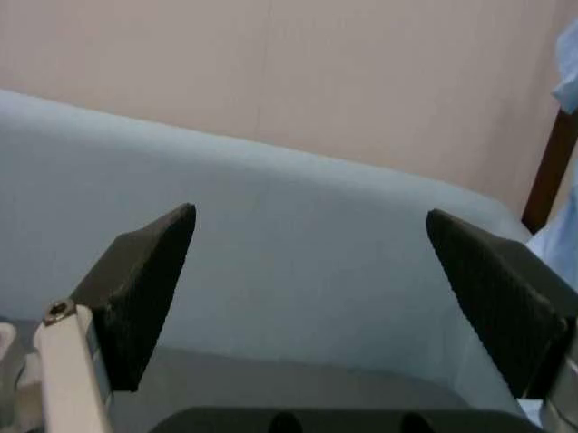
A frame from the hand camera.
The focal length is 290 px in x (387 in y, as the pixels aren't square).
From the spot at pixel [294, 41], how far is the spot at pixel [497, 181]? In inches, please. Roughly is fine. 25 inches.
What's the range from the camera to the spot at pixel [358, 144]? In inches, please. Roughly is fine. 30 inches.
What's the camera's distance to the spot at pixel [328, 136]? In inches, please. Roughly is fine. 30 inches.
The spot at pixel [294, 41] or the spot at pixel [497, 181], which one's closer? The spot at pixel [294, 41].
Estimate the distance that separates the spot at pixel [462, 108] and the spot at pixel [358, 144]. In inches, please. Roughly is fine. 11 inches.
